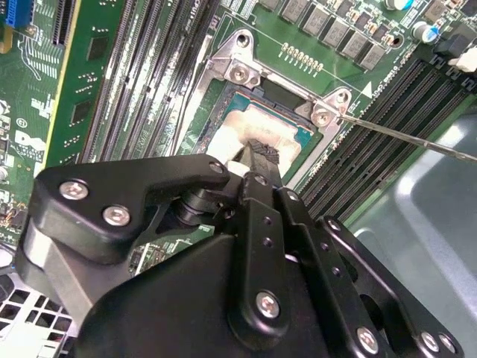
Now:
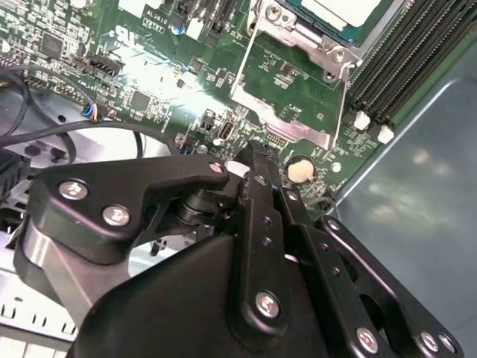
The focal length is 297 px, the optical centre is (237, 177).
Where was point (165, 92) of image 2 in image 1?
hidden
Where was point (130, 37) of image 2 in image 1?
hidden
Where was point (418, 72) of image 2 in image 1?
hidden
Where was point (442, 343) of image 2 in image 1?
on the gripper
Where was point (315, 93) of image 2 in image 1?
hidden
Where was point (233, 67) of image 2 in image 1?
hidden
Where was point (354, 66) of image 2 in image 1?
hidden
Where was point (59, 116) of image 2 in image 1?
out of view
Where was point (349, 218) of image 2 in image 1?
hidden
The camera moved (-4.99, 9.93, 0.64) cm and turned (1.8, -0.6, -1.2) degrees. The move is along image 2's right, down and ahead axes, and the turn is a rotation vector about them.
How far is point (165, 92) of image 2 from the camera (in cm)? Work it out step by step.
Same point in image 1: hidden, so can't triangulate
Depth by eye ≈ 19.2 cm
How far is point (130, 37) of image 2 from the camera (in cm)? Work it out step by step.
Same point in image 1: hidden, so can't triangulate
Depth by eye ≈ 17.4 cm
